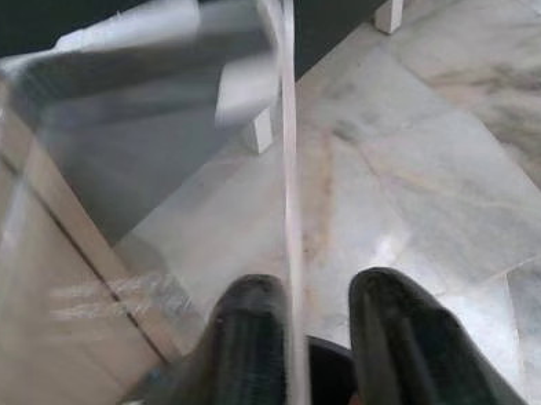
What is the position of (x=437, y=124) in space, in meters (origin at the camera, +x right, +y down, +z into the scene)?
(0.306, -0.141, 1.045)

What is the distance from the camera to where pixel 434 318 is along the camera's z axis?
0.244 ft

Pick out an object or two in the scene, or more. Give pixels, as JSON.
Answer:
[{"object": "clear plastic box", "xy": [106, 183]}]

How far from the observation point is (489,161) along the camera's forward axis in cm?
98.2

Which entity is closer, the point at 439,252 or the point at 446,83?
the point at 439,252

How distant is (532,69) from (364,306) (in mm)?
1161

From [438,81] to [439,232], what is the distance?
34.9cm

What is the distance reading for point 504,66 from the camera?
3.652 feet

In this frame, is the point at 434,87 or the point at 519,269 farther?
the point at 434,87

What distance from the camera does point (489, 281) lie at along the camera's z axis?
84.8 centimetres

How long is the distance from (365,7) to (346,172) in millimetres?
277

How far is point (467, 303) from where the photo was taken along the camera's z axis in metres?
0.829

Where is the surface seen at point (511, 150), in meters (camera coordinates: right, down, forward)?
(0.423, -0.089, 0.991)

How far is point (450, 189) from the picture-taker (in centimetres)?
95.7

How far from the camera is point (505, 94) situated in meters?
1.071

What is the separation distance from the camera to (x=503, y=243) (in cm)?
88.6

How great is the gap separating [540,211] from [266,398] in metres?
0.959
